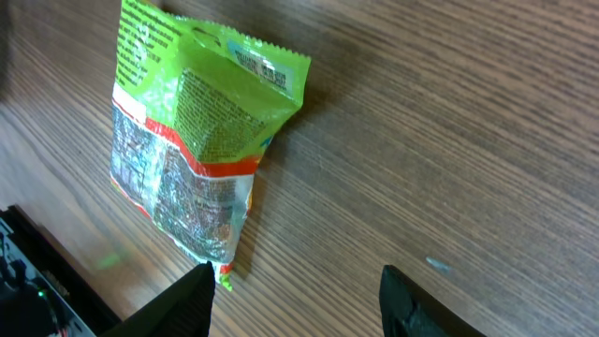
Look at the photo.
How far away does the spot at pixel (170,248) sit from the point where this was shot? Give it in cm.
Around 25.8 cm.

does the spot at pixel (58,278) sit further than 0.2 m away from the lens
Yes

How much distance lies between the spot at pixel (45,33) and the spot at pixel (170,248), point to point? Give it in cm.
About 22.4 cm.

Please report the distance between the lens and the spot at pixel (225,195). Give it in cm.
Approximately 17.9 cm.

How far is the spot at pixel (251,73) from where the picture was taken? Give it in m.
0.152 m.

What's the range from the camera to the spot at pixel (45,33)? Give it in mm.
It's 270 mm away.

